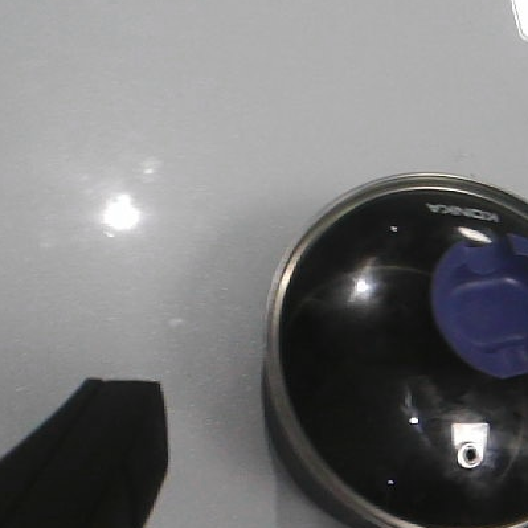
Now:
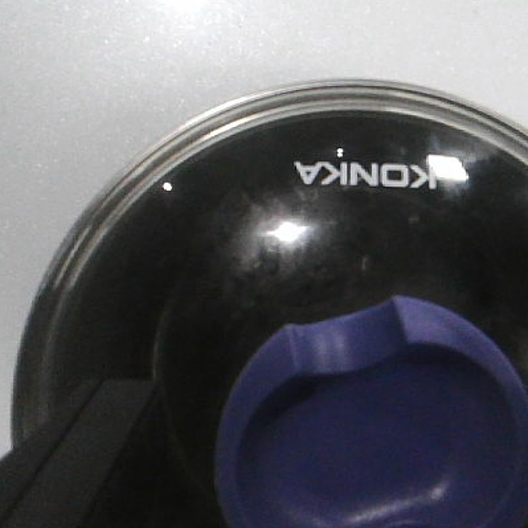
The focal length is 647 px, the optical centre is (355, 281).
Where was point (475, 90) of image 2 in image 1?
hidden
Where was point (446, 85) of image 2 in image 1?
hidden
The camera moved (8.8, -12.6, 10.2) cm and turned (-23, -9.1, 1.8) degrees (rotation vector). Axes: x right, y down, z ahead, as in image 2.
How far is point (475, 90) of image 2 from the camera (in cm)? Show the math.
Match in image 1: hidden, so can't triangulate
Depth by eye ~ 26.3 cm
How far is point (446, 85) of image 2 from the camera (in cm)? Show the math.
Match in image 1: hidden, so can't triangulate
Depth by eye ~ 26.2 cm
